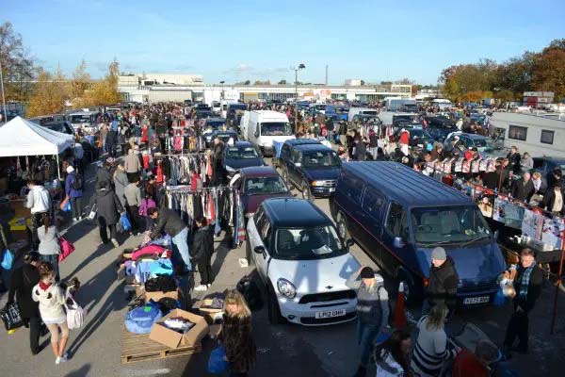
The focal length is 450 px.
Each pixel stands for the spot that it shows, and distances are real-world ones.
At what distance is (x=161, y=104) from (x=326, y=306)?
59.8 metres

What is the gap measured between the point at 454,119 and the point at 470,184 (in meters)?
29.6

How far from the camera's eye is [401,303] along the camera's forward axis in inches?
292

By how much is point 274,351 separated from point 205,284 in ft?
8.77

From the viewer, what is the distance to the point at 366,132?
1048 inches

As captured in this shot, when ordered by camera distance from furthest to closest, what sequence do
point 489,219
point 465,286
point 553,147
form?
point 553,147, point 489,219, point 465,286

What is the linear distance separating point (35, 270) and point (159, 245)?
288 cm

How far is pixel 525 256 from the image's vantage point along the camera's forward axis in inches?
257

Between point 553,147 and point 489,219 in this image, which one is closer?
point 489,219

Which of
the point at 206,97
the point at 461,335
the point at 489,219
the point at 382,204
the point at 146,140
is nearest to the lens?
the point at 461,335

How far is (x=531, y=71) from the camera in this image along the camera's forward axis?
60.4m

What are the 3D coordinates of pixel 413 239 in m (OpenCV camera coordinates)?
(2.39, 0.93, 8.12)

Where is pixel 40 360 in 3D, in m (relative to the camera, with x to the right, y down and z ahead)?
(-3.56, 2.53, 6.57)

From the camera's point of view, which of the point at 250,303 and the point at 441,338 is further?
the point at 250,303

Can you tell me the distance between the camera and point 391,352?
4559 millimetres

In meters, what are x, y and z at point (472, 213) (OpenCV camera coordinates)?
(3.63, 0.48, 8.54)

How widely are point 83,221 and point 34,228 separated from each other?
7.51 feet

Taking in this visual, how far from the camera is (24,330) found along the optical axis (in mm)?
7434

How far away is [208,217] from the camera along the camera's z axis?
1113 cm

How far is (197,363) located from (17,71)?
2029 inches

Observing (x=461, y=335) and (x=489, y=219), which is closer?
(x=461, y=335)

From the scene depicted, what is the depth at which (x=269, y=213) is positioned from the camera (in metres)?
9.02

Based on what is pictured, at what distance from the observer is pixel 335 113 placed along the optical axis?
149 ft
